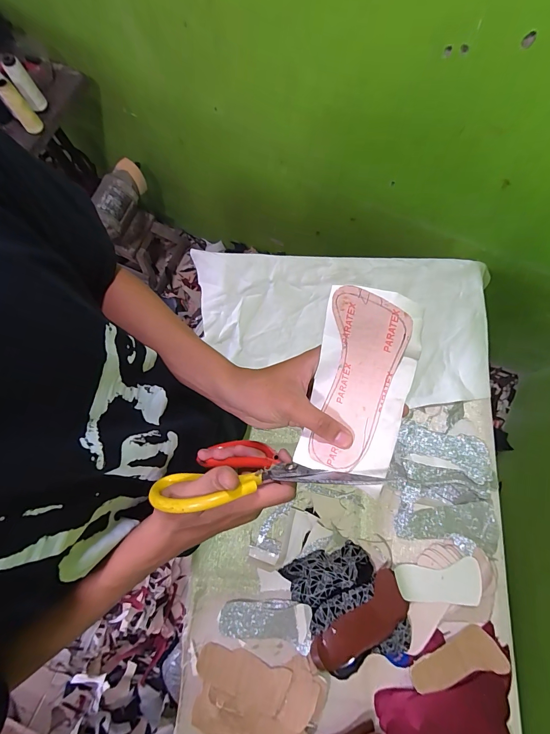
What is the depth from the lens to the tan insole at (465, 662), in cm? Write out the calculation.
Edges: (410, 679), (506, 655)
Real size across the line of sight ≈ 17.6 cm
Apparent size = √((506 - 410)² + (679 - 655)²) = 99 px
Focal length ≈ 330 px
Distance = focal length · real size / apparent size = 330 · 17.6 / 99 = 58.7 cm
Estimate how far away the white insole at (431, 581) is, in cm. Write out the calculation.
Edges: (398, 589), (482, 580)
Real size across the line of sight ≈ 15.5 cm
Apparent size = √((482 - 398)² + (589 - 580)²) = 84 px
Distance = focal length · real size / apparent size = 330 · 15.5 / 84 = 60.9 cm
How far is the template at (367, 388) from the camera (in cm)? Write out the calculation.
Edges: (376, 292), (348, 470)
Real size across the line of sight ≈ 16.3 cm
Apparent size = √((376 - 348)² + (470 - 292)²) = 180 px
Distance = focal length · real size / apparent size = 330 · 16.3 / 180 = 29.9 cm
